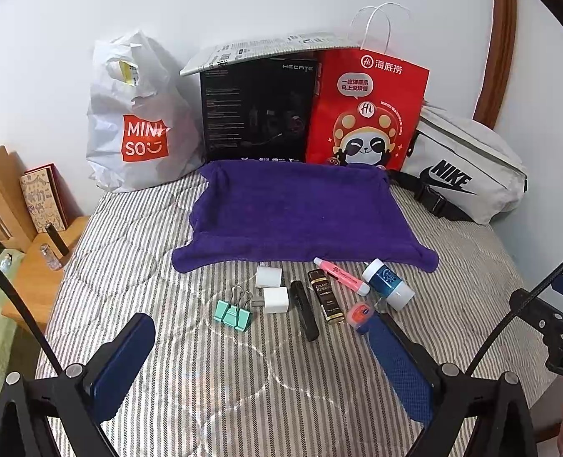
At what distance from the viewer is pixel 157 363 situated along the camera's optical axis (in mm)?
238

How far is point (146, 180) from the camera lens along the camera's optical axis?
1.443 feet

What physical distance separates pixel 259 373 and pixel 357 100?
1.575 ft

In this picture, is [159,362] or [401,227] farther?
[401,227]

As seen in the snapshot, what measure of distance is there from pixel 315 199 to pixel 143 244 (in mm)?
307

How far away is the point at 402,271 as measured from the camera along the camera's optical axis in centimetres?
36.6

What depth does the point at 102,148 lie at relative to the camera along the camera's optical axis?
14.69 inches

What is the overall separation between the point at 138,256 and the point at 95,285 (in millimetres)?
83

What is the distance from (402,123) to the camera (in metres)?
0.469

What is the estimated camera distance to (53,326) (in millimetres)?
235

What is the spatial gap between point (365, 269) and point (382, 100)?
1.090ft

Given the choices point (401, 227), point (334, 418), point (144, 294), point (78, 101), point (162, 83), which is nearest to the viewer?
point (334, 418)

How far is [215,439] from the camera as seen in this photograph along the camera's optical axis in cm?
18.6

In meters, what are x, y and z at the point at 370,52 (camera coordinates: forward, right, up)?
(0.367, 0.169, 0.323)

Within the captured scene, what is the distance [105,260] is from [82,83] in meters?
0.459

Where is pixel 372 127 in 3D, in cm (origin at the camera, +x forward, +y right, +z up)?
(47.0, 18.6, 20.6)

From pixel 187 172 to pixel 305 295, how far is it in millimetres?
353

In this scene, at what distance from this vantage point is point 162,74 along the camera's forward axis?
324 mm

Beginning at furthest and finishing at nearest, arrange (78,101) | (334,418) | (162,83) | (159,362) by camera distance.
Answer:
1. (78,101)
2. (162,83)
3. (159,362)
4. (334,418)

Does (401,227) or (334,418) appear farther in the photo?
(401,227)

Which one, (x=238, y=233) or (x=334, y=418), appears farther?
(x=238, y=233)

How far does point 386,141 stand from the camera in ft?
1.628

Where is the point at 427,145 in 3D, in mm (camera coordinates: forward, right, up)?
(486, 329, 189)
